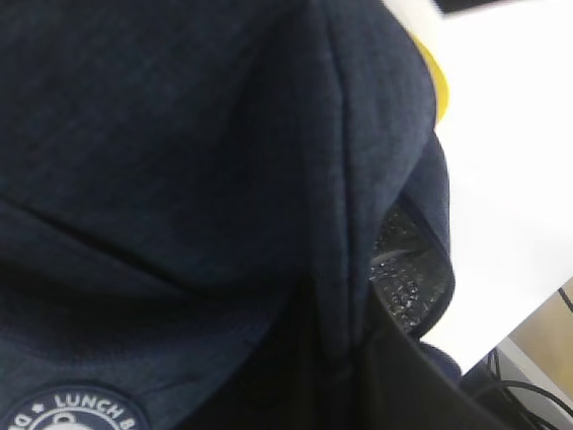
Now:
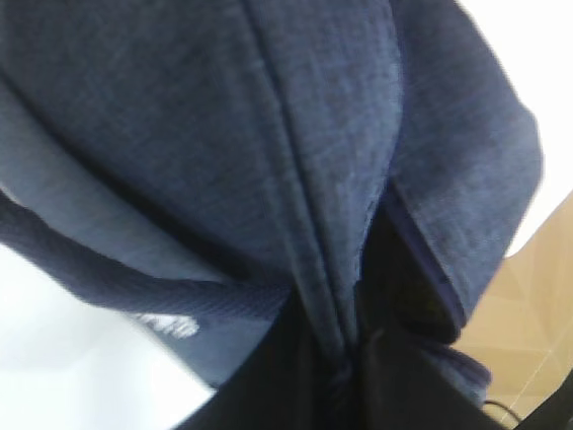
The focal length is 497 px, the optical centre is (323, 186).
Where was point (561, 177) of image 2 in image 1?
out of view
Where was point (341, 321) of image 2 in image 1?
on the gripper
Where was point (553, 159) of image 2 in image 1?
out of view
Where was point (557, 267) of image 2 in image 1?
out of view
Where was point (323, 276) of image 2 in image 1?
moved
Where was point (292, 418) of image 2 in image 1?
on the gripper
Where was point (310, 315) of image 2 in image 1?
on the gripper
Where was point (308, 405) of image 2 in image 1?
on the gripper
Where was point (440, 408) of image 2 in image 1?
on the gripper
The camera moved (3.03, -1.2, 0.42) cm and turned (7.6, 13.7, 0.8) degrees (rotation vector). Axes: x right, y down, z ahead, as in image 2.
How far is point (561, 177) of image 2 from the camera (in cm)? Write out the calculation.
Match in image 1: out of view, so can't triangulate
Depth ~ 53.5 cm
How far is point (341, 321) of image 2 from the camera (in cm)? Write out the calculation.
Match in image 1: it moves with the camera, so can't triangulate
Depth ~ 9.7 cm
